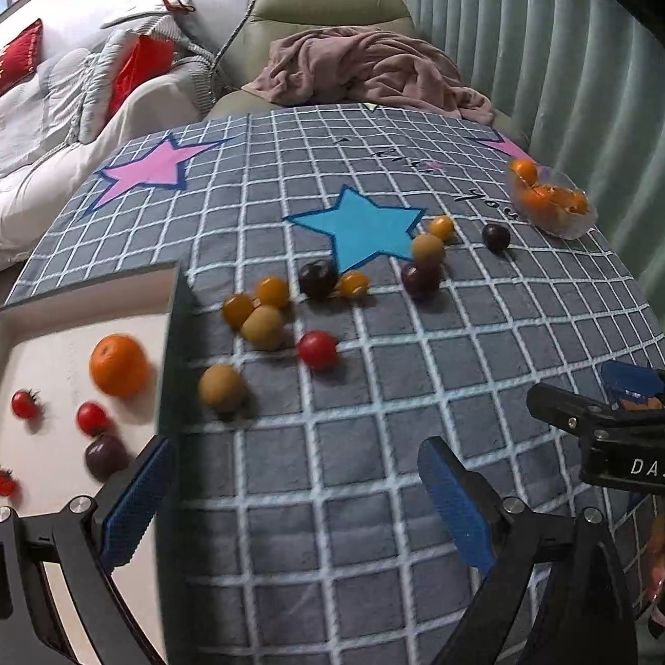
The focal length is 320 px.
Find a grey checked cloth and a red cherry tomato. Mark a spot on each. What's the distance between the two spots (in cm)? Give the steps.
Grey checked cloth: pixel (318, 549), depth ≈ 13.4 cm
Red cherry tomato: pixel (318, 345), depth ≈ 17.4 cm
Difference in the image plane ≈ 10.1 cm
Depth difference = 17.4 - 13.4 = 4.0 cm
Distance = √(difference in the image plane² + depth difference²) = √(10.1² + 4.0²) = 10.9 cm
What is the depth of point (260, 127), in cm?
40.5
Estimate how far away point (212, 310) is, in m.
0.21
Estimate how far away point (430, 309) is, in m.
0.20
